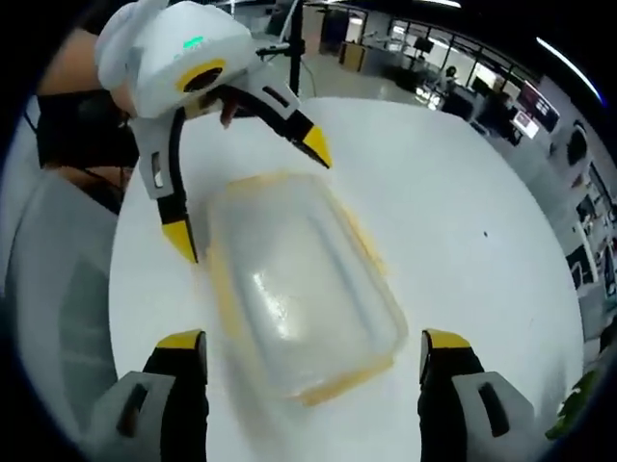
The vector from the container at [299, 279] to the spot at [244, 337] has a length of 0.08 m.
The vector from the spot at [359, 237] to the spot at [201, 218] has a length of 0.20 m.
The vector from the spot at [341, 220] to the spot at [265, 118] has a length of 0.15 m.
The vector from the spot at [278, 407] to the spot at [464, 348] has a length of 0.16 m.
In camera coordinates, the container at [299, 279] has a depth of 0.20 m.
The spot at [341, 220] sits 0.25 m from the camera.
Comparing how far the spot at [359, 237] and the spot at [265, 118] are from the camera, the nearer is the spot at [265, 118].
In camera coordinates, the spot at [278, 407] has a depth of 0.14 m.
